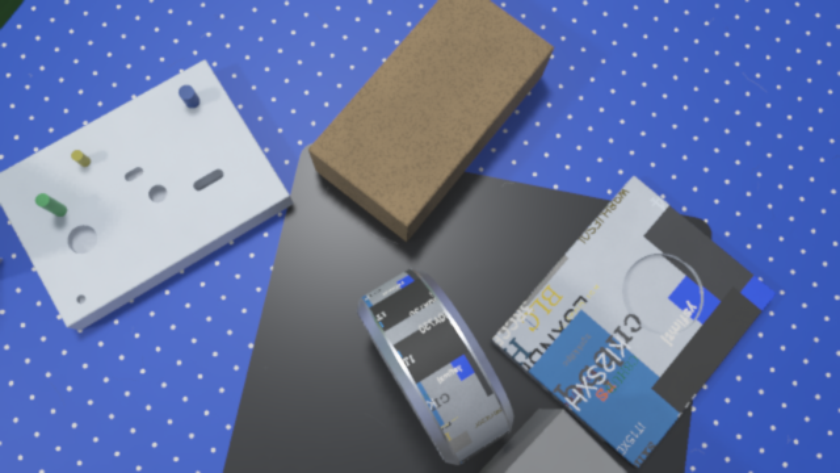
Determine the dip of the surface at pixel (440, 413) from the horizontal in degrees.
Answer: 26
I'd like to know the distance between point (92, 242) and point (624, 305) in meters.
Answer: 0.27
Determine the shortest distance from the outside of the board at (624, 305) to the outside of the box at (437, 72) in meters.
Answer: 0.07
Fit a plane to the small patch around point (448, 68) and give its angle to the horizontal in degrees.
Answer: 0
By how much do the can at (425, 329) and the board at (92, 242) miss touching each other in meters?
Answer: 0.07
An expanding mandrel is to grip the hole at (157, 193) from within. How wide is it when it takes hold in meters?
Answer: 0.01
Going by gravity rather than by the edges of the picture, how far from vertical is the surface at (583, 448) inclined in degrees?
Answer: 90
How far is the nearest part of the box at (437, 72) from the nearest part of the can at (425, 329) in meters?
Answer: 0.02
